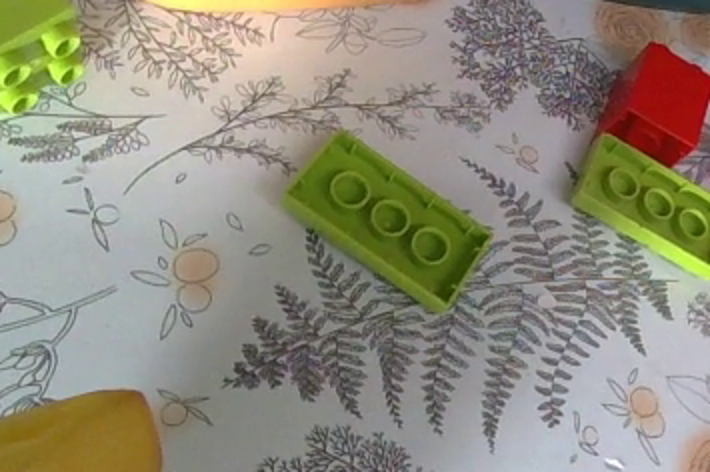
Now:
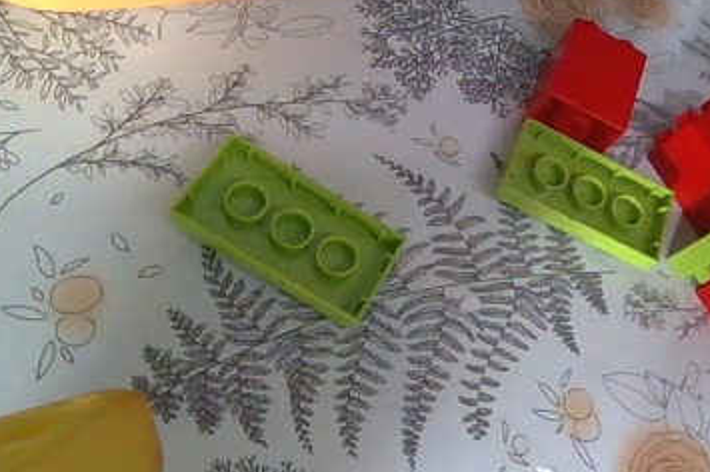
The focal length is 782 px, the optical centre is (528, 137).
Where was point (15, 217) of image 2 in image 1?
[144, 191]
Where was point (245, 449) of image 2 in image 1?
[341, 418]
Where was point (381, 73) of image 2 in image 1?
[467, 83]
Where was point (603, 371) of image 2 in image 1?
[667, 372]
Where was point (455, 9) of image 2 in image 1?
[534, 29]
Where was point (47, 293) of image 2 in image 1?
[170, 262]
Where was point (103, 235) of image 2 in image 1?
[219, 213]
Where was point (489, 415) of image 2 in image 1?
[562, 405]
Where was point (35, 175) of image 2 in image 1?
[161, 155]
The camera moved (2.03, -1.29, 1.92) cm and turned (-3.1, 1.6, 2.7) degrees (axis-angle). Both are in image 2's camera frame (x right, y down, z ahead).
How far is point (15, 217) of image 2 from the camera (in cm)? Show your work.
Match in image 1: (144, 191)
Lens distortion: too large to triangulate
Depth by eye ≈ 21.9 cm
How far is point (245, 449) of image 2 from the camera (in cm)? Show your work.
Match in image 1: (341, 418)
Lens distortion: small
With the camera's turn undone = (341, 418) rotated by (3.1, -1.6, -2.7) degrees = (334, 382)
Shift in x = 334 - 245 = 89 px
Pixels from centre = 334 - 528 = -194 px
Depth = (focal length * move right - pixels from centre * move ahead) / shift = (782 * 2.03 - (-194) * 1.92) / 89 = (1587.46 - (-372.48)) / 89 = 1959.94 / 89 = 22.0 cm
